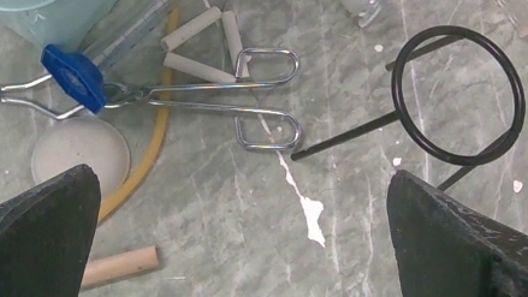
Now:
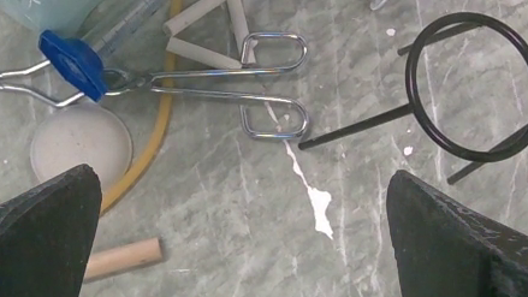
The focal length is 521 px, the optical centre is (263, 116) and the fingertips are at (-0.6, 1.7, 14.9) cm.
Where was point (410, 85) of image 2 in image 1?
[396, 93]
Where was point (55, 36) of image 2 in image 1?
[58, 50]
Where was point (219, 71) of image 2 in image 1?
[214, 85]
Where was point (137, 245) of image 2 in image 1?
[135, 253]
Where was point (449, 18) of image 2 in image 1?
[432, 31]
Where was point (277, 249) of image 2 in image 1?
[271, 257]
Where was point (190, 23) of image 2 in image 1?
[186, 39]
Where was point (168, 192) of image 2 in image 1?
[165, 202]
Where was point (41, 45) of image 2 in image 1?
[44, 58]
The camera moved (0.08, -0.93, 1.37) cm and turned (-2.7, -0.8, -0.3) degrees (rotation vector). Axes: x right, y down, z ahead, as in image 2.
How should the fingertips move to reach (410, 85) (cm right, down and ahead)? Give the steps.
In image 1: (396, 93)
Lens distortion: small
Without the rotation = (396, 93) rotated by (2.7, 0.8, 0.3) degrees = (404, 69)
Parallax in y = 69 - 85 = -16 px
Pixels from centre = 69 - 116 = -47 px
Depth = (focal length * move down - pixels from centre * move ahead) / parallax = (521 * (-0.93) - (-47) * 1.37) / (-16) = (-484.53 - (-64.39)) / (-16) = -420.14 / (-16) = 26.3 cm
Right of the camera = (x - centre x) * depth / focal length = (410 - 263) * 26.3 / 521 = 7.4 cm
Down from the camera = (y - centre y) * depth / focal length = (85 - 116) * 26.3 / 521 = -1.6 cm
Offset = (right, down, depth) - fingertips = (7.4, -1.6, 26.3) - (-0.6, 1.7, 14.9) = (8.0, -3.3, 11.4) cm
Between the fingers? no
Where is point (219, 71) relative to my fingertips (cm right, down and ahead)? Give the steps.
In image 1: (214, 85)
Lens distortion: small
Without the rotation = (214, 85) rotated by (2.7, 0.8, 0.3) degrees = (221, 60)
Parallax in y = 60 - 71 = -11 px
Pixels from centre = 60 - 116 = -56 px
Depth = (focal length * move down - pixels from centre * move ahead) / parallax = (521 * (-0.93) - (-56) * 1.37) / (-11) = (-484.53 - (-76.72)) / (-11) = -407.81 / (-11) = 37.1 cm
Right of the camera = (x - centre x) * depth / focal length = (219 - 263) * 37.1 / 521 = -3.1 cm
Down from the camera = (y - centre y) * depth / focal length = (71 - 116) * 37.1 / 521 = -3.2 cm
Offset = (right, down, depth) - fingertips = (-3.1, -3.2, 37.1) - (-0.6, 1.7, 14.9) = (-2.5, -4.9, 22.2) cm
Between the fingers? no
